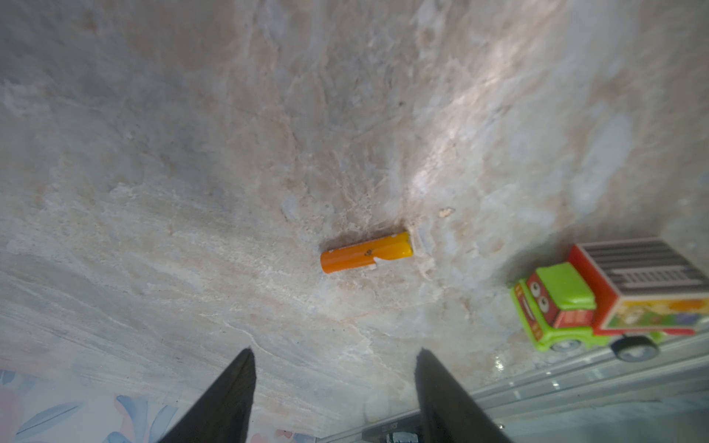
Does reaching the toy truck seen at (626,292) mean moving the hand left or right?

Right

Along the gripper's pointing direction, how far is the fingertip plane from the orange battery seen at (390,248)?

Around 0.030 metres

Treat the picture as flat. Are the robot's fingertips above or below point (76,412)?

Above

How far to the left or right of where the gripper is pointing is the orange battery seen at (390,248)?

Right by 0.025 metres

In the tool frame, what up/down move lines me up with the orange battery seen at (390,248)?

Up by 0.029 metres

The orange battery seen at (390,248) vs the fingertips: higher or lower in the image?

Higher

